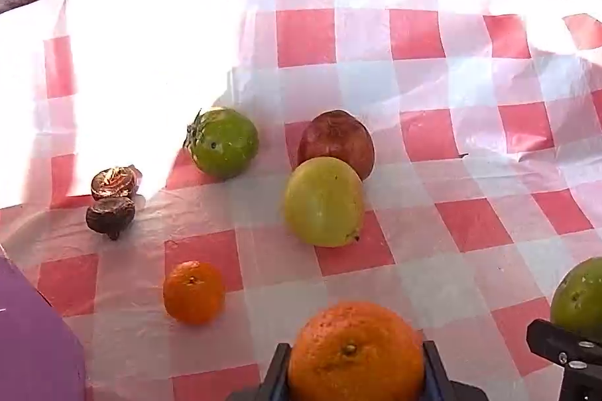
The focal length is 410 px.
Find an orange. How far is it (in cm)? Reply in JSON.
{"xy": [357, 368], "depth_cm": 9.9}
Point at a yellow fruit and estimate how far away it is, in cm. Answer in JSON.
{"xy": [324, 191], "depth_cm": 25.8}
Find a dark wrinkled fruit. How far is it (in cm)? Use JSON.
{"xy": [111, 215], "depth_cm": 25.6}
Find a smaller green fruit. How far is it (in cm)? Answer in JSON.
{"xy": [221, 137], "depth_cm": 28.7}
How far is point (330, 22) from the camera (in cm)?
32.6
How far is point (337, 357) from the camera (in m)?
0.100
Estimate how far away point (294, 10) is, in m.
0.309
